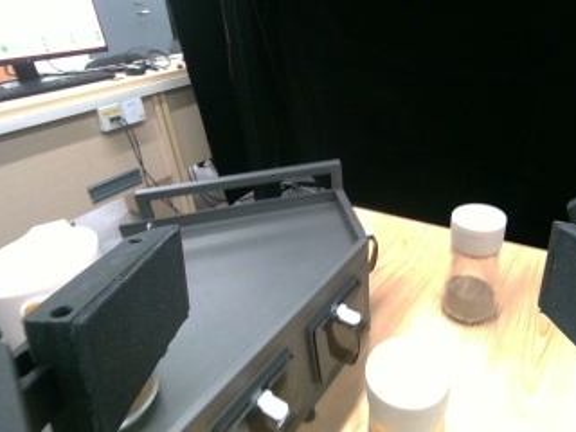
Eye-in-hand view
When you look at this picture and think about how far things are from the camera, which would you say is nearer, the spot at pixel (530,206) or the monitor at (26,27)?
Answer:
The spot at pixel (530,206).
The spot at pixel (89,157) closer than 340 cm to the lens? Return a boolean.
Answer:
True
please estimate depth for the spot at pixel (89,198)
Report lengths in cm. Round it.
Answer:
152 cm.
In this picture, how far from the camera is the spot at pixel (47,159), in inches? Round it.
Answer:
54 in.
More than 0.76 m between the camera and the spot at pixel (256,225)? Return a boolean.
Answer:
False
